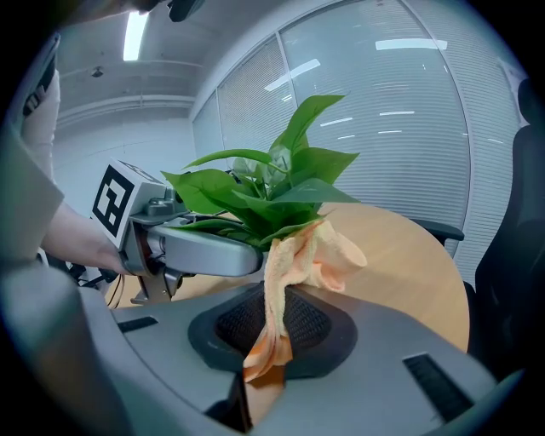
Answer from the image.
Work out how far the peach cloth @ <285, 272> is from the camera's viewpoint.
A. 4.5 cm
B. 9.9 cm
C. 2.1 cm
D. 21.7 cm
B.

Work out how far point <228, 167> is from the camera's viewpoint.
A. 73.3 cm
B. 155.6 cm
B.

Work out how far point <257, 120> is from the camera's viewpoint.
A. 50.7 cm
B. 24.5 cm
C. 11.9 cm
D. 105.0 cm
D.

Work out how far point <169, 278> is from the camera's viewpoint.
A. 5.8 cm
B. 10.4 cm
B.

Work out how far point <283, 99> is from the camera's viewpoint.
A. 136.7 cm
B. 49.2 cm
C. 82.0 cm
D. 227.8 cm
C.

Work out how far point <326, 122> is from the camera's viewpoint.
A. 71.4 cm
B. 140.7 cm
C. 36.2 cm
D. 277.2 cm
A.

